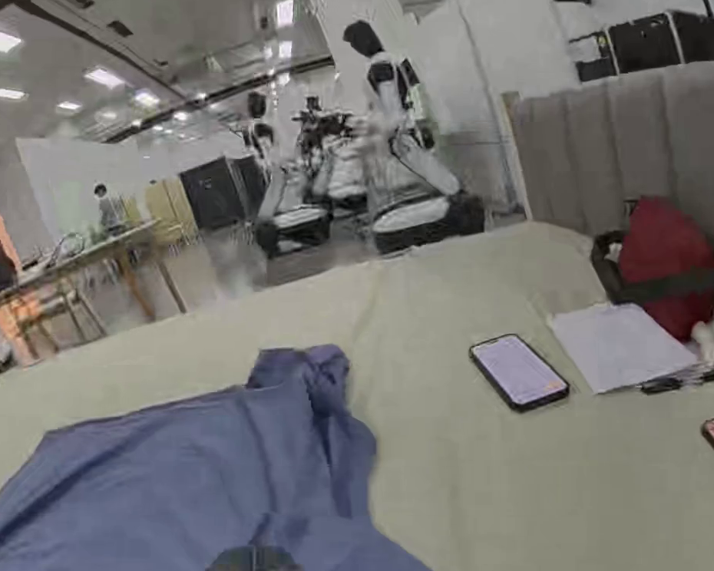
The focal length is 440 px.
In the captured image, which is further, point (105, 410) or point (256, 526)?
point (105, 410)

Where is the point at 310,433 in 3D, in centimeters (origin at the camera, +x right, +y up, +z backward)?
(-5.1, -17.2, -48.8)

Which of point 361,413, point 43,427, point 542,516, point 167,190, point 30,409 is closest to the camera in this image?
point 542,516

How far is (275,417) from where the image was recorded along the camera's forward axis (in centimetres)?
53.9

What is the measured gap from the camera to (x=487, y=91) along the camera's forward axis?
3214 mm

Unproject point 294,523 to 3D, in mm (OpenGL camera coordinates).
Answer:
(-52, -221, -362)

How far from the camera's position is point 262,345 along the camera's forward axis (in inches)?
33.17

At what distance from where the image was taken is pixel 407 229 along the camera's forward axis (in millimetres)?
2620

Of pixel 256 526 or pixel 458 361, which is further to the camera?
pixel 458 361

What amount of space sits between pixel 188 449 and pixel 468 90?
3669mm

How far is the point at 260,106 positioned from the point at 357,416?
12.736 ft

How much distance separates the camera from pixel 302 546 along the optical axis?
332mm

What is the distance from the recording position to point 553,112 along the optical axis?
937mm

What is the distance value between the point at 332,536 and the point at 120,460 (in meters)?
0.363

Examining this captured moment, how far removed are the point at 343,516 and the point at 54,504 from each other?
0.398 m

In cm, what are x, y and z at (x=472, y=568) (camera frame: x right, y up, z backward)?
(10.3, -21.4, -29.0)

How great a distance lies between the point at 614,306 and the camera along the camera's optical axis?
2.029ft

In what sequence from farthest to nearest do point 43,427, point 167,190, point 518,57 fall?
point 167,190, point 518,57, point 43,427

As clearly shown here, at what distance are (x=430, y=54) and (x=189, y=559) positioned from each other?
169.29 inches

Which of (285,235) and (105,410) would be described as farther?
(285,235)

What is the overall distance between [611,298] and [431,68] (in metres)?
3.832

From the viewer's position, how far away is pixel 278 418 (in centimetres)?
53.4

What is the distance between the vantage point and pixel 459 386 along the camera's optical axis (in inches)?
21.56
